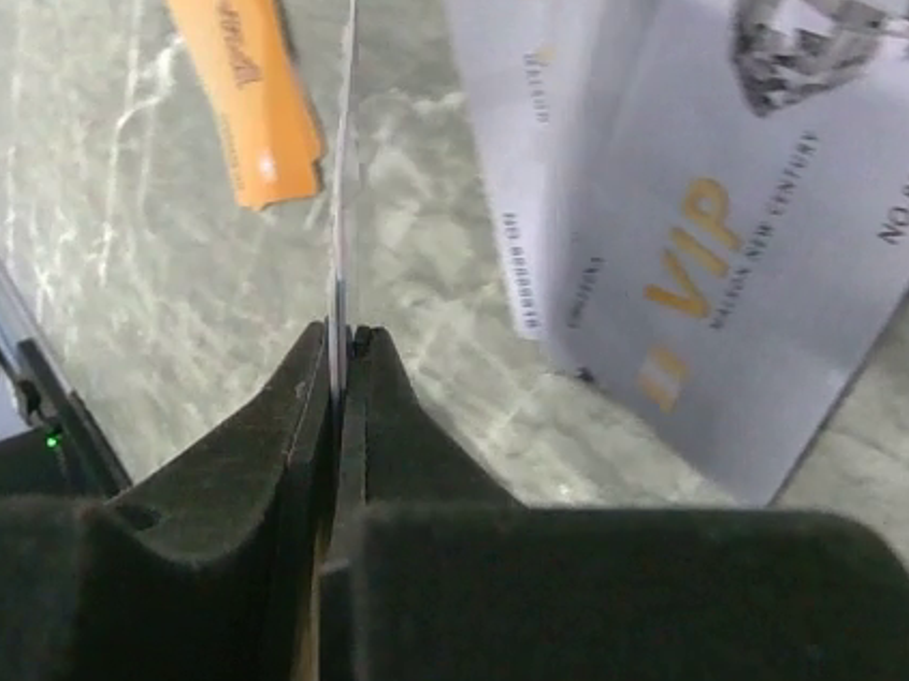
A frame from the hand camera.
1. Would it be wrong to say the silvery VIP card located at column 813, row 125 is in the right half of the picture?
No
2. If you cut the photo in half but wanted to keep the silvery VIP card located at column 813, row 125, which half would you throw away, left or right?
Left
